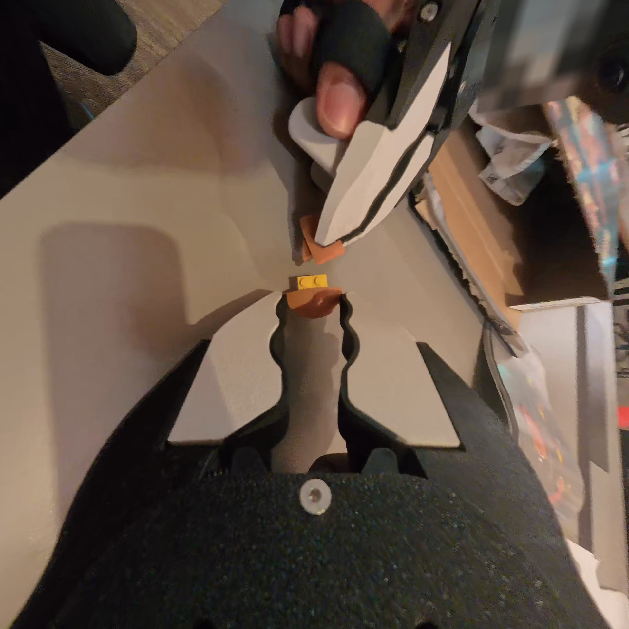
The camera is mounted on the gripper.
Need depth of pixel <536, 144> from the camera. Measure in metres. Approx. 0.25 metres.
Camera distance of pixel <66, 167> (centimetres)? Approx. 11 centimetres.
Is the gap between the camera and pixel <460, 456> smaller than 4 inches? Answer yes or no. Yes.
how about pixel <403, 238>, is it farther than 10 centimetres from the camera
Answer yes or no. Yes.
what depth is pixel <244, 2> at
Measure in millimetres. Approx. 170 millimetres.
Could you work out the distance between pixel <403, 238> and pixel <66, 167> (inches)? Approx. 8 inches.
